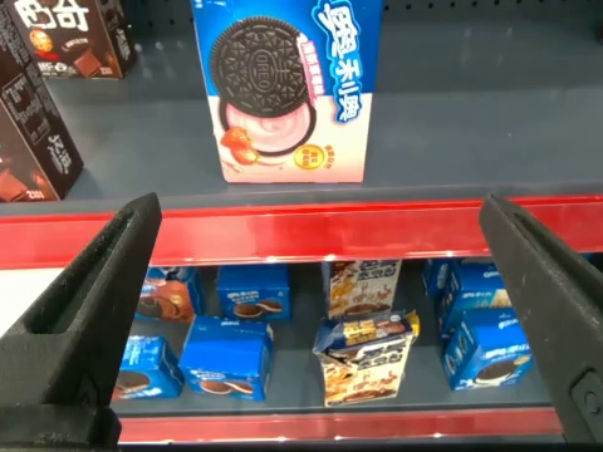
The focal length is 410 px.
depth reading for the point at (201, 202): 26.0 cm
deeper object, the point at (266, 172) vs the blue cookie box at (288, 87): the point at (266, 172)
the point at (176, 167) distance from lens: 28.9 cm
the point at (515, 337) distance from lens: 48.5 cm
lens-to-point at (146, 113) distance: 33.8 cm
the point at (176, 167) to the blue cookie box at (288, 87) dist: 10.7 cm
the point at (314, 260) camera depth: 27.3 cm
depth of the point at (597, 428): 8.0 cm
